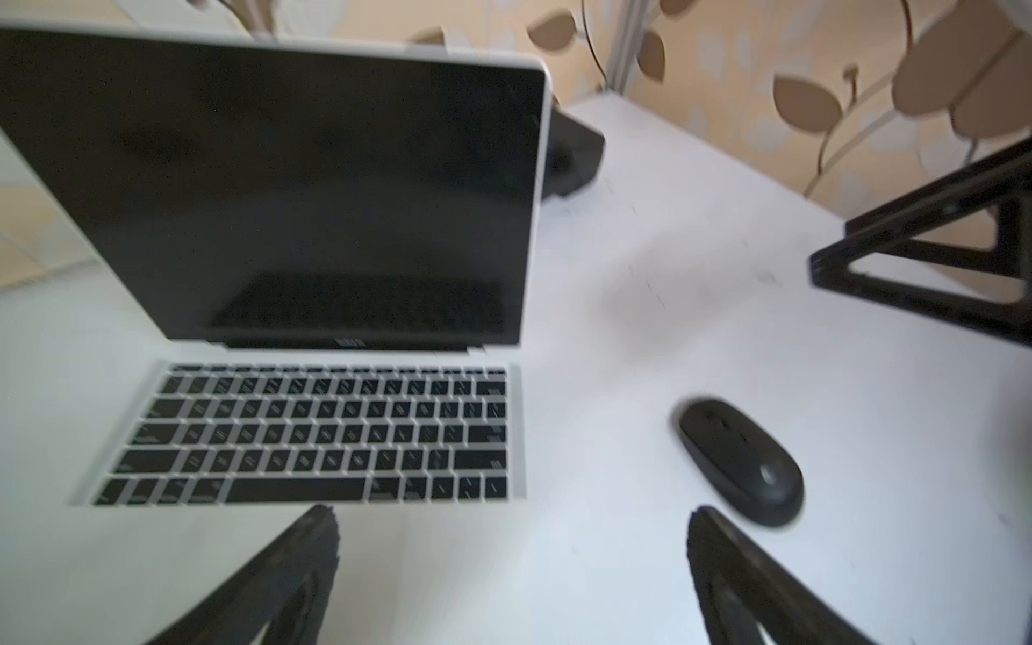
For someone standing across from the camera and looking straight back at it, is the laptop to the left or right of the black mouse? right
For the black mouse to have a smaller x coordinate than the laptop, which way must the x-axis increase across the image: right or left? left
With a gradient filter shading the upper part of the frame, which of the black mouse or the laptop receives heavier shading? the laptop
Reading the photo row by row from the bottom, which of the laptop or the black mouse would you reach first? the black mouse
